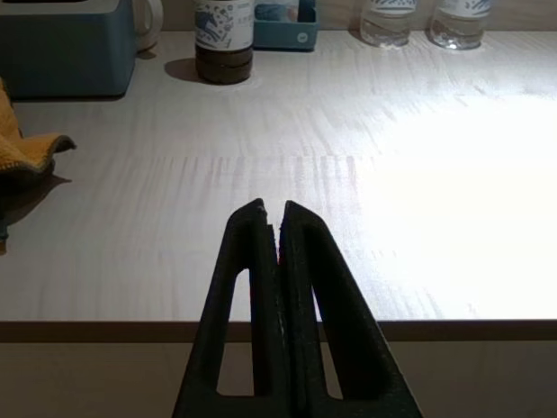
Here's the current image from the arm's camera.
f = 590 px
Prompt: Distance from camera to the surface at (x=100, y=368): does it exceed 220 millimetres? True or false?
Response: True.

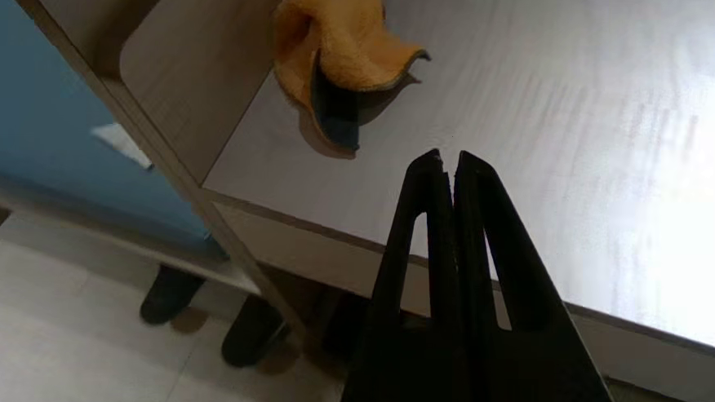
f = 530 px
Prompt: Distance from camera to the surface at (x=684, y=341): does it exceed 490 millimetres? True or false?
Response: False.

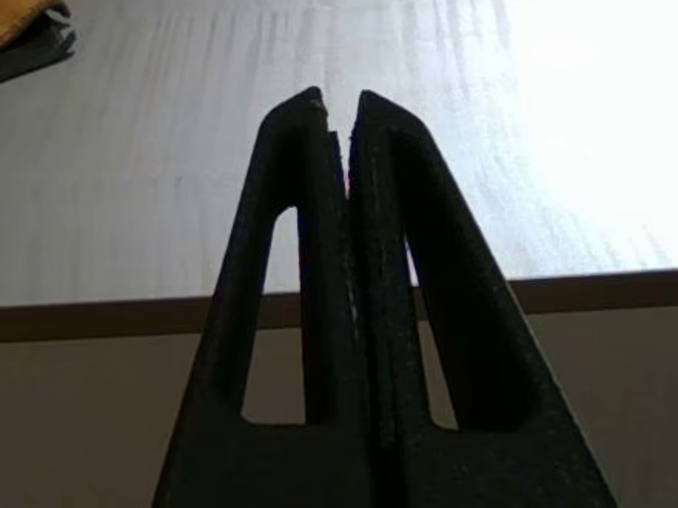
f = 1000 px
Prompt: Distance from camera to the surface at (x=22, y=424): does it exceed 900 millimetres? True or false?
Response: False.

